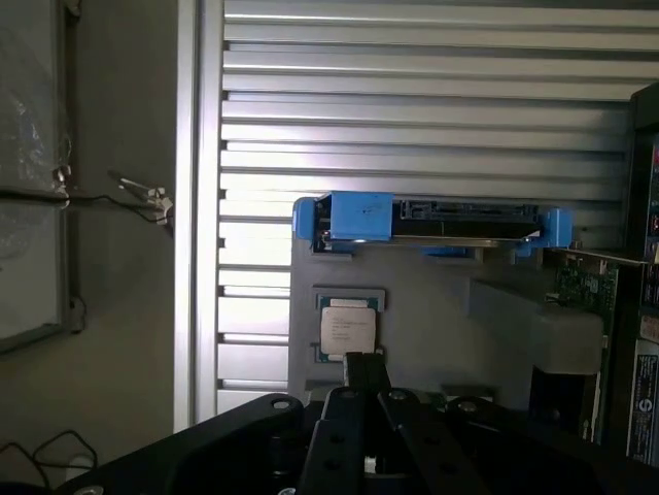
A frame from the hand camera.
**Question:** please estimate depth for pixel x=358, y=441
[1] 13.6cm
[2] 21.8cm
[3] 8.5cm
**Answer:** 3

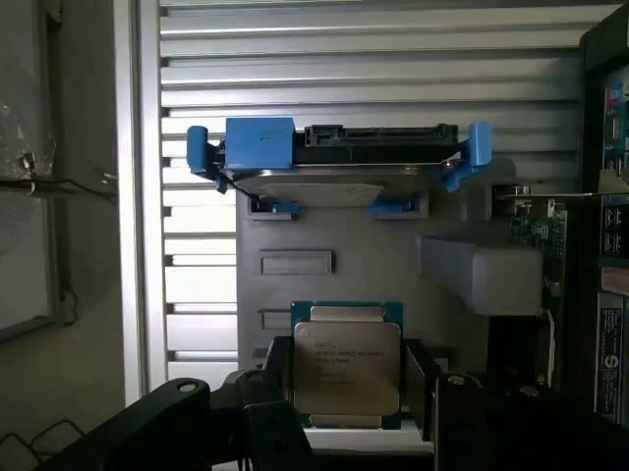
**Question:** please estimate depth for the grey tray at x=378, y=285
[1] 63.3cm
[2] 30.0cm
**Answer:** 2

